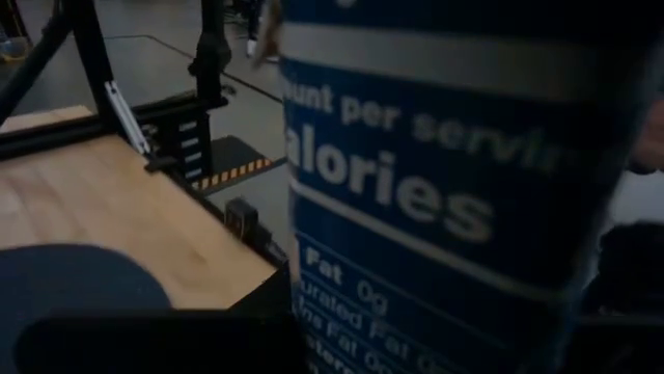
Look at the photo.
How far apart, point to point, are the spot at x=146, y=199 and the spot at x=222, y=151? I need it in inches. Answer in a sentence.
The distance from the spot at x=146, y=199 to the spot at x=222, y=151 is 70.0 in.
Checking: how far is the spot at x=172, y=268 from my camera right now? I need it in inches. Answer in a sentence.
The photo places the spot at x=172, y=268 at a depth of 17.7 in.
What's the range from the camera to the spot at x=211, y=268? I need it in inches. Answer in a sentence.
The range from the camera to the spot at x=211, y=268 is 18.1 in.
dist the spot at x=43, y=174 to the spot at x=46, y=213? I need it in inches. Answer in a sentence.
The spot at x=43, y=174 and the spot at x=46, y=213 are 4.8 in apart.
